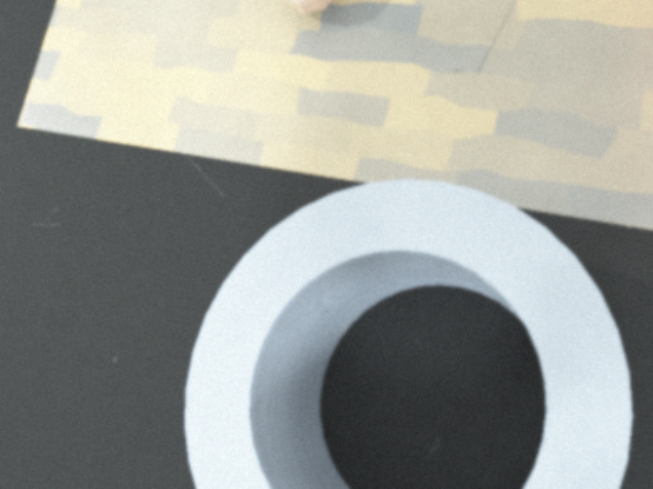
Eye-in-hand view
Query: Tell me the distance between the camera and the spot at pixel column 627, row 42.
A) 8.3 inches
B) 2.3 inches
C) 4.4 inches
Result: A)
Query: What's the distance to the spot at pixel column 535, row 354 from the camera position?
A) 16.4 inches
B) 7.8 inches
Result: B)
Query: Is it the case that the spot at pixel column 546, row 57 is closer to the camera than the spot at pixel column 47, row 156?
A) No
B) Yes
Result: B)
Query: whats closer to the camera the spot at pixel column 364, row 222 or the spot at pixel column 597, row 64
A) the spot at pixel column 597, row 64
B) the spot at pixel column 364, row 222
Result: B)
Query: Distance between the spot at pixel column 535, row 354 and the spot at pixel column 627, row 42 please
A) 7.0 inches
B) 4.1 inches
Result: B)
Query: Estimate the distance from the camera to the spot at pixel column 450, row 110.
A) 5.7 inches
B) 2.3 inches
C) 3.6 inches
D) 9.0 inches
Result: D)
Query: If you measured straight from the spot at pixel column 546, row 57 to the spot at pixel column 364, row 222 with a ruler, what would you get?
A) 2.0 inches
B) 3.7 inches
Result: B)
